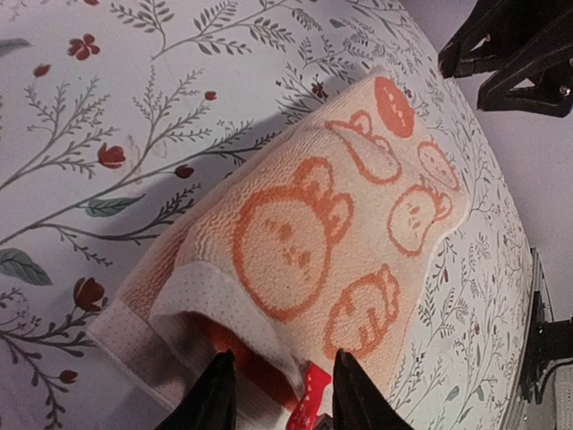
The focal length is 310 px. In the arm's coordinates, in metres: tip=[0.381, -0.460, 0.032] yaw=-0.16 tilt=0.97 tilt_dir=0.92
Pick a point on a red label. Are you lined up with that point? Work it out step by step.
Red label: pixel (317, 380)
Where the gripper would land if lowered vertically: (282, 364)
Offset right in the image ~ 0.019 m
Offset up in the image ~ -0.008 m
Image right, in the arm's axes = (cos(yaw), sin(yaw)) = (cos(-0.16), sin(-0.16)) = (0.987, -0.159)
Image up, in the arm's axes = (-sin(yaw), cos(yaw)) = (0.159, 0.987)
Move = offset right * image right + offset up * image up = 0.019 * (0.987, -0.159) + (-0.008) * (0.159, 0.987) = (0.017, -0.011) m
Target = tip + move = (0.381, -0.460) + (0.017, -0.011) = (0.398, -0.471) m
Distance to move = sqrt(0.017**2 + (-0.011)**2) = 0.02025 m
Lined up (within 0.02 m)? 0.02025 >= 0.02, so no
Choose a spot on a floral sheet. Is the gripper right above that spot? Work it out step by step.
Floral sheet: pixel (136, 102)
Where the gripper would land if lowered vertically: (282, 364)
Offset right in the image ~ -0.062 m
Offset up in the image ~ 0.101 m
Image right, in the arm's axes = (cos(yaw), sin(yaw)) = (cos(-0.16), sin(-0.16)) = (0.987, -0.159)
Image up, in the arm's axes = (-sin(yaw), cos(yaw)) = (0.159, 0.987)
Move = offset right * image right + offset up * image up = -0.062 * (0.987, -0.159) + 0.101 * (0.159, 0.987) = (-0.045, 0.110) m
Target = tip + move = (0.381, -0.460) + (-0.045, 0.110) = (0.336, -0.350) m
Distance to move = sqrt((-0.045)**2 + 0.110**2) = 0.119 m
Lined up (within 0.02 m)? 0.119 >= 0.02, so no
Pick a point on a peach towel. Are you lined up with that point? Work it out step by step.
Peach towel: pixel (299, 262)
Where the gripper would land if lowered vertically: (282, 364)
Offset right in the image ~ 0.008 m
Offset up in the image ~ 0.038 m
Image right, in the arm's axes = (cos(yaw), sin(yaw)) = (cos(-0.16), sin(-0.16)) = (0.987, -0.159)
Image up, in the arm's axes = (-sin(yaw), cos(yaw)) = (0.159, 0.987)
Move = offset right * image right + offset up * image up = 0.008 * (0.987, -0.159) + 0.038 * (0.159, 0.987) = (0.014, 0.036) m
Target = tip + move = (0.381, -0.460) + (0.014, 0.036) = (0.395, -0.424) m
Distance to move = sqrt(0.014**2 + 0.036**2) = 0.039 m
Lined up (within 0.02 m)? 0.039 >= 0.02, so no
